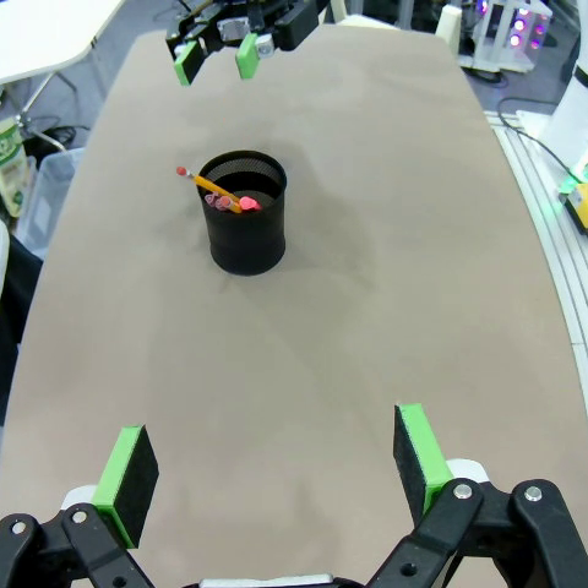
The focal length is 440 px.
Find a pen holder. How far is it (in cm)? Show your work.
Position in the image: (246, 239)
Edges: (242, 151), (242, 275)
Size in the image = 275 − 151 = 124 px
Actual size ≈ 12.6 cm
Distance = focal length × actual size ÷ size in the image = 440 × 12.6 ÷ 124 = 44.7 cm
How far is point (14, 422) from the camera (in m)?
0.392
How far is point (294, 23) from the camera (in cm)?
30.2
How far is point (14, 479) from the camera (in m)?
0.364
